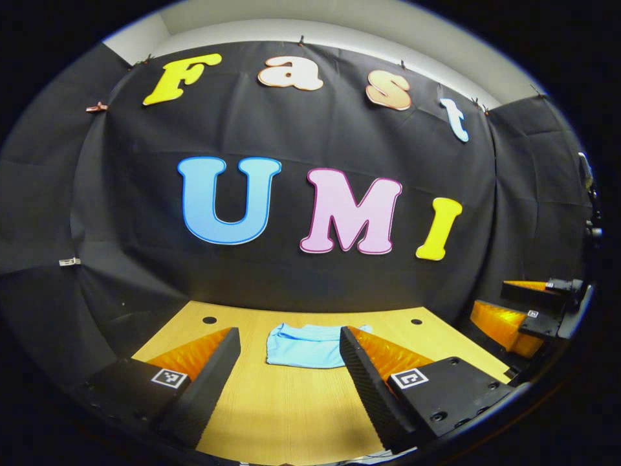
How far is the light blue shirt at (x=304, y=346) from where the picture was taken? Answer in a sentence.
The light blue shirt at (x=304, y=346) appears at a camera distance of 55 cm.
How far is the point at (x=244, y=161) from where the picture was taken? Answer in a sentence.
The point at (x=244, y=161) appears at a camera distance of 57 cm.
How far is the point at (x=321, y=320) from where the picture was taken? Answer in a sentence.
The point at (x=321, y=320) appears at a camera distance of 75 cm.
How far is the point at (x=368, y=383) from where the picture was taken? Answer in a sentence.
The point at (x=368, y=383) appears at a camera distance of 7 cm.
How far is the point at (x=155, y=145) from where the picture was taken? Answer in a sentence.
The point at (x=155, y=145) appears at a camera distance of 50 cm.
